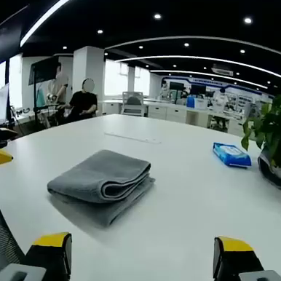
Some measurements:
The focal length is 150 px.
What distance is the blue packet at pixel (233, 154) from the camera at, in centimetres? 47.5 cm
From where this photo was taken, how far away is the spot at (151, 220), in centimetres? 23.4 cm
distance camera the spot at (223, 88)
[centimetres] 541.0 cm
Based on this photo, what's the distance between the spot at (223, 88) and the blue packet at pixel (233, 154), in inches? 244.7 in
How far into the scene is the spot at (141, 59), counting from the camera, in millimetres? 5177 mm
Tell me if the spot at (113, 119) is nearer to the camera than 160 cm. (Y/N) Y
